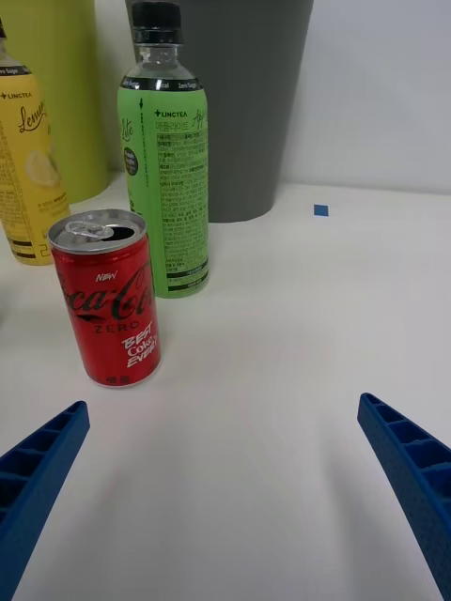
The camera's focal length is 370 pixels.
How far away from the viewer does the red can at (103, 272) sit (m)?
Looks like 0.189 m.
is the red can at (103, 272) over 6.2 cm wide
No.
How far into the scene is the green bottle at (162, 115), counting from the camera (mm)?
I'd say 238 mm.
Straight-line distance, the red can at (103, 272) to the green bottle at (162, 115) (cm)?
Just about 11.9 cm.
